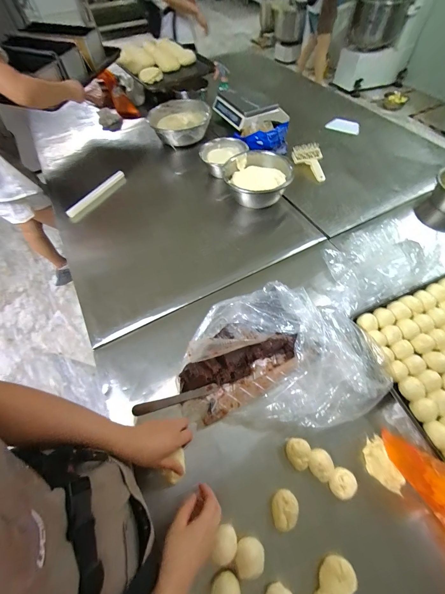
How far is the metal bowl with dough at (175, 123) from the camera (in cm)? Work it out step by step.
Edge pixels: (146, 117), (211, 117)
Real span ≈ 30.4 cm
Apparent span = 211 - 146 = 65 px
Focal length ≈ 250 px
Distance from the camera = focal length · real span / apparent span = 250 · 30.4 / 65 = 116.9 cm
